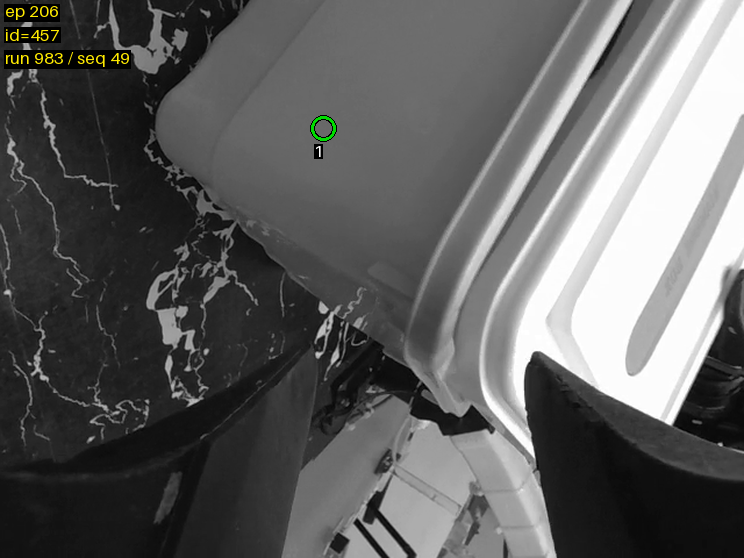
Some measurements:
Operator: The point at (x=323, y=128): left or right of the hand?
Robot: Left
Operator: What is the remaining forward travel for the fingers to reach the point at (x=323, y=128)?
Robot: Approx. 5.9 centimetres
